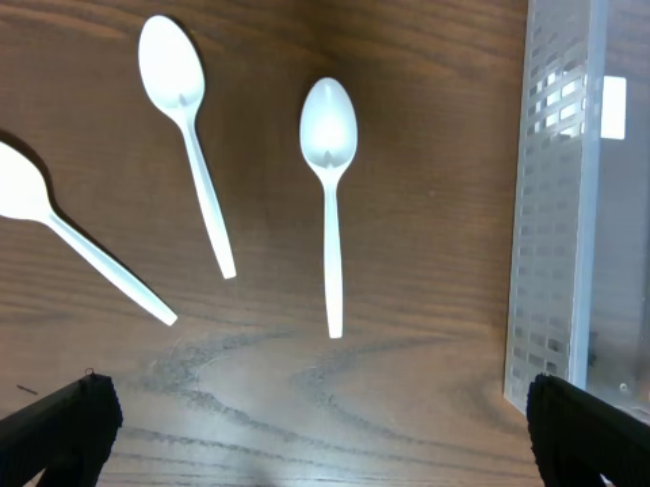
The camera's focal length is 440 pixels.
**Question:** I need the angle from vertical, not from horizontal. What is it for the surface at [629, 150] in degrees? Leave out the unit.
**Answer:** 90

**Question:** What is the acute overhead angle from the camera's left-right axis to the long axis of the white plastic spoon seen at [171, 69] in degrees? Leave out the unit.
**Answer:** 81

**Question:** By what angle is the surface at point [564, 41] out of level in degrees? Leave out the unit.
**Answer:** 80

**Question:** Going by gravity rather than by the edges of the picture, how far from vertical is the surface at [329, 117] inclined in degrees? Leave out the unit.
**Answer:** 81

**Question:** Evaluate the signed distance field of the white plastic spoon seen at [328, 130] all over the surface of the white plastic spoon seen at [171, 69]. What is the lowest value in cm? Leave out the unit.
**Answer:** 5.7

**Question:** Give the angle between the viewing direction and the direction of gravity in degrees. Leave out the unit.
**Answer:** 7

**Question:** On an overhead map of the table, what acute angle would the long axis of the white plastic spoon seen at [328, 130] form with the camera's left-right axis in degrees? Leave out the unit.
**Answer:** 89

